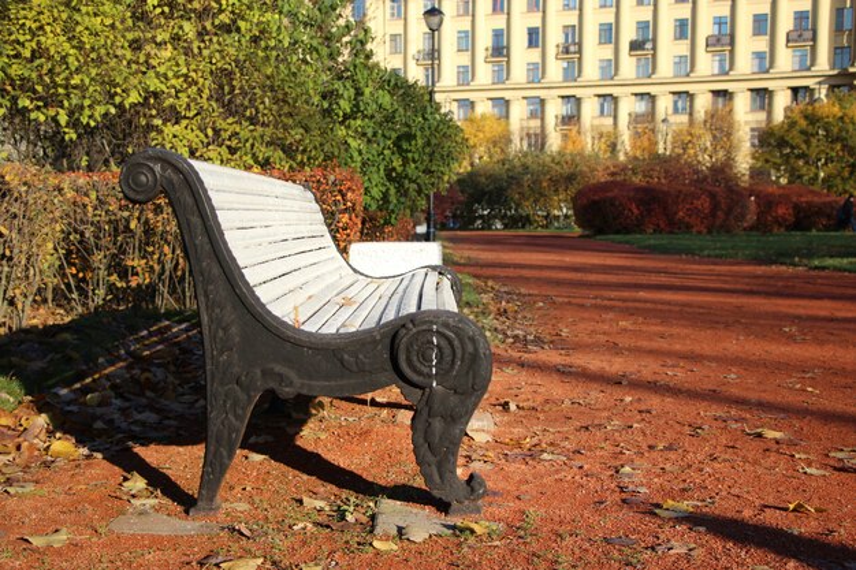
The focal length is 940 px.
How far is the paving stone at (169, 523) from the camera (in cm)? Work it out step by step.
Edges: (110, 522), (219, 526)
Real size ≈ 37.9 cm
Size in pixels = √((219 - 110)² + (526 - 522)²) = 109 px
Distance from the camera = focal length · real size / size in pixels = 940 · 37.9 / 109 = 326.8 cm
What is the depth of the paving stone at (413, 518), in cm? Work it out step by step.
Edges: (374, 515), (454, 529)
Real size ≈ 28.4 cm
Size in pixels = √((454 - 374)² + (529 - 515)²) = 81 px
Distance from the camera = focal length · real size / size in pixels = 940 · 28.4 / 81 = 329.6 cm
